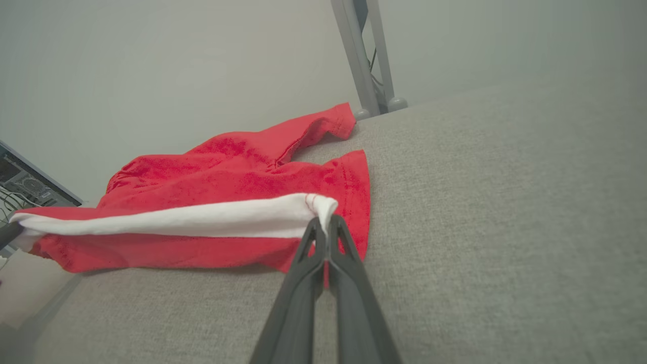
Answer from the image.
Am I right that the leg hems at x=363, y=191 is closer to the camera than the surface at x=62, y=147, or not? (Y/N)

Y

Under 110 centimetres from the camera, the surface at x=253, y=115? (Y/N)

Y

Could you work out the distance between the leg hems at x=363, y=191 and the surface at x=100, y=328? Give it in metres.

about 0.213 metres

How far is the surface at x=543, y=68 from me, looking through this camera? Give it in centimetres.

about 43.9 centimetres

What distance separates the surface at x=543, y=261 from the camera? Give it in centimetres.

about 10.4 centimetres

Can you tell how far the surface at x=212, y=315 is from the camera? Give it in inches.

about 5.8 inches

